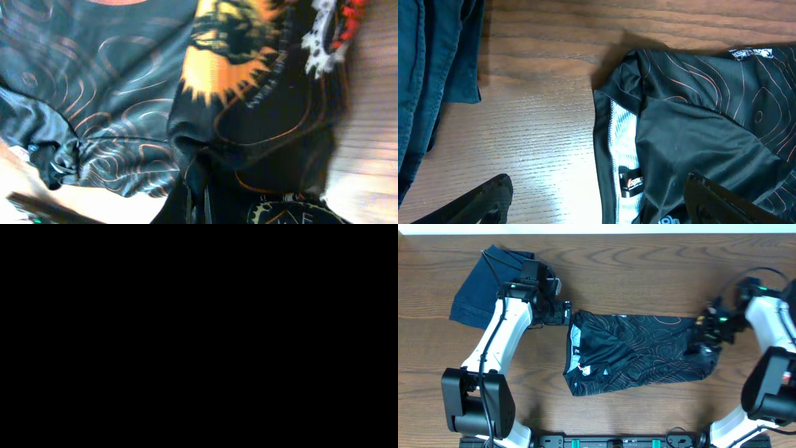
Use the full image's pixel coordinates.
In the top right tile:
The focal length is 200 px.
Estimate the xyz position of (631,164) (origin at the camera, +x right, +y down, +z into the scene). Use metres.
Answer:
(0.035, 0.055, 0.216)

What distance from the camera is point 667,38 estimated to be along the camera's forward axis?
0.657 ft

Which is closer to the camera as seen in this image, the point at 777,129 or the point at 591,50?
the point at 591,50

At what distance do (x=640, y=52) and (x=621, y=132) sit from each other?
81 mm

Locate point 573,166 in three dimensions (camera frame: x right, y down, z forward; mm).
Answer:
(-26, 56, 207)

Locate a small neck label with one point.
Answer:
[631,183]

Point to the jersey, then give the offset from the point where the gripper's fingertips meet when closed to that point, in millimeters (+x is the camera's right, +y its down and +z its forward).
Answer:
(696,125), offset (104, -20, 117)

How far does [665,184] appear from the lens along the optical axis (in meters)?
0.212

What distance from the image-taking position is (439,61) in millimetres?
125

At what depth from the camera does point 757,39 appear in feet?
0.727

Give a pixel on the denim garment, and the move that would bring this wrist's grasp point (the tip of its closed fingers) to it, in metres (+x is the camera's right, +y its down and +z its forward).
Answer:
[429, 74], offset (-0.104, -0.057, 0.028)

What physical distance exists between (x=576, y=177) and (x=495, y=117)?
99 mm

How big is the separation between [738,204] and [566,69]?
160 mm

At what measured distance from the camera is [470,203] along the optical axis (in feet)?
0.217

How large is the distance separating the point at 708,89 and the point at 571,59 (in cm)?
14.5

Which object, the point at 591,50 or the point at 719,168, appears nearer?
the point at 591,50

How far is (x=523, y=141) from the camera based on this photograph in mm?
192

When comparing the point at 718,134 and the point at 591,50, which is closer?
the point at 591,50

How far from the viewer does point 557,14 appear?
17.6 cm

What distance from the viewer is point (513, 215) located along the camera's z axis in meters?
0.205
